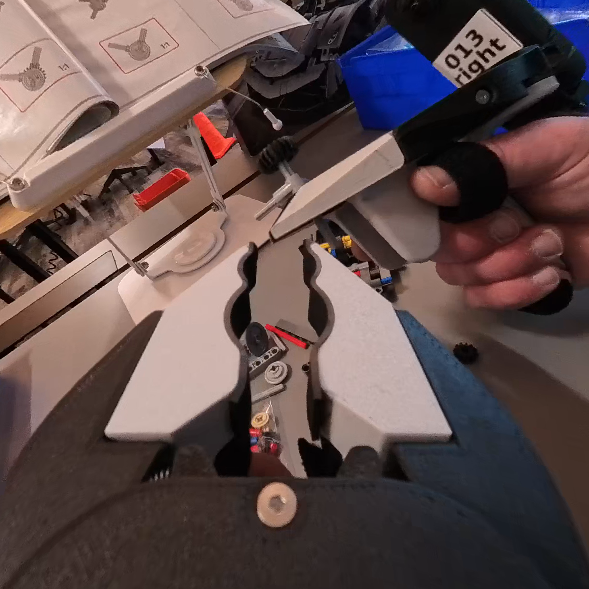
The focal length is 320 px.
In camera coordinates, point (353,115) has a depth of 544 millimetres.
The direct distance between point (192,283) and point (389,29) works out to 449 millimetres.
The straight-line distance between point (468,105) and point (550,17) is 415 millimetres.
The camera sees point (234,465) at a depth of 205 millimetres.
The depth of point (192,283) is 381 millimetres.
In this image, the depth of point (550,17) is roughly 376 millimetres.
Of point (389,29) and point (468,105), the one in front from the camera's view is point (468,105).
